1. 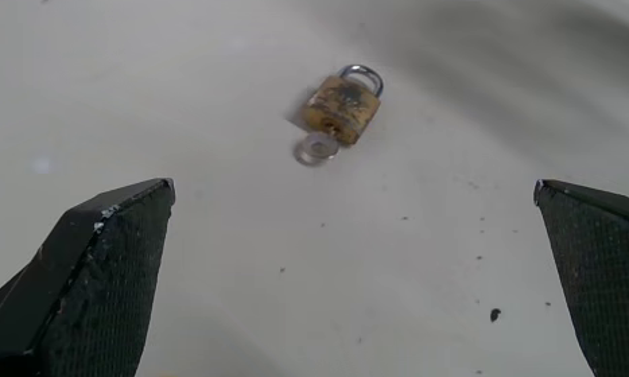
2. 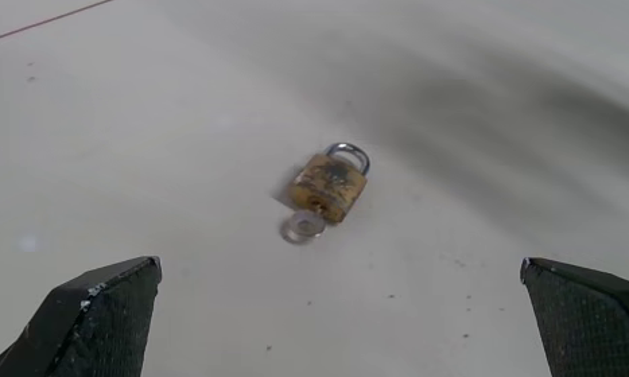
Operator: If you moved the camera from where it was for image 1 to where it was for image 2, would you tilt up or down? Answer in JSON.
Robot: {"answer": "up"}
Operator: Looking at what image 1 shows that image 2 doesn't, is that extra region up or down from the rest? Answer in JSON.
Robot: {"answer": "down"}
